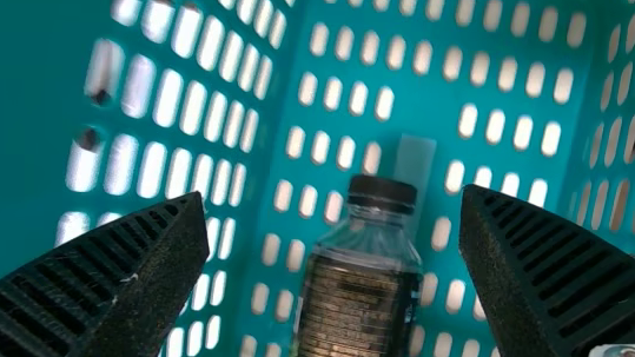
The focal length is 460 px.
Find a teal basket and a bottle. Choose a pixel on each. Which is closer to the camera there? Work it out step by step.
Teal basket: at (252, 66), depth ≈ 27.4 cm
Bottle: at (362, 278), depth ≈ 23.4 cm
Compare the depths: 23.4 < 27.4
Closer to the camera: bottle
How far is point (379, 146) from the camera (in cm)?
30.1
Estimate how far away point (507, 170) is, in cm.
29.1
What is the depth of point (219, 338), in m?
0.303
